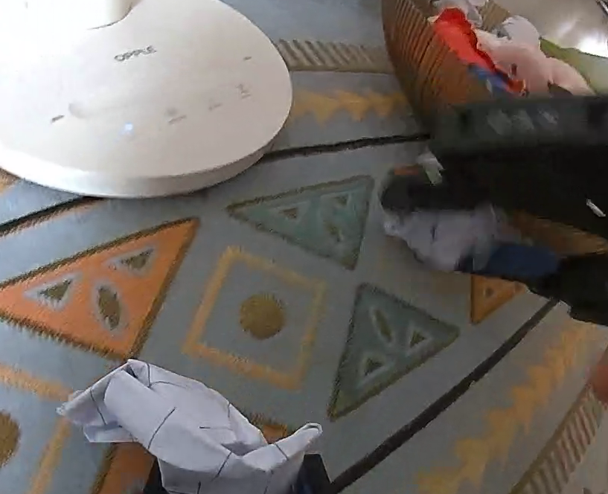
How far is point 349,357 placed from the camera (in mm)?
163

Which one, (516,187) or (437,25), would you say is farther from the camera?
(437,25)

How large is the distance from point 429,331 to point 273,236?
7.8 centimetres

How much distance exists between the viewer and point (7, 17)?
15.4 centimetres

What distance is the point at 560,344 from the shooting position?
0.245 m

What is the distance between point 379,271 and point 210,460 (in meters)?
0.123

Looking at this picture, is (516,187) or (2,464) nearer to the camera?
(2,464)

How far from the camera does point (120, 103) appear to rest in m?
0.154

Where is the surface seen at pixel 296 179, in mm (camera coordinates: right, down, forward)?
(-3, -29, 196)

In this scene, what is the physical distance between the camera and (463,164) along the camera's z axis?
156 mm

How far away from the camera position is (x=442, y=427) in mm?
168

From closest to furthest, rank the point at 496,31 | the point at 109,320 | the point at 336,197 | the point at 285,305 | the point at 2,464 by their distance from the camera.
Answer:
1. the point at 2,464
2. the point at 109,320
3. the point at 285,305
4. the point at 336,197
5. the point at 496,31

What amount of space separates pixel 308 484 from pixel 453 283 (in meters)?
0.145

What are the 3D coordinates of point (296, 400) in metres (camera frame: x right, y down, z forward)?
(-0.002, 0.050, 0.144)

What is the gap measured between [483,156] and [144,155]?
0.114 metres

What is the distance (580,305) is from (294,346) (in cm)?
10.7

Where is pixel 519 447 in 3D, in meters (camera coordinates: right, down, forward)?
(0.107, 0.088, 0.186)

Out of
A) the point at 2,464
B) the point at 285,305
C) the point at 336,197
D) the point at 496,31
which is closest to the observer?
the point at 2,464

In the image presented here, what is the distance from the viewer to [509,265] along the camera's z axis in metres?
0.169

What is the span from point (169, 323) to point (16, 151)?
0.078 m

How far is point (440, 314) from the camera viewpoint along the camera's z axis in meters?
0.199

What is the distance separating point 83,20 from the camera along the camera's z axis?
0.166m

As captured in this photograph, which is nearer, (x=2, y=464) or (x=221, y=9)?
(x=2, y=464)
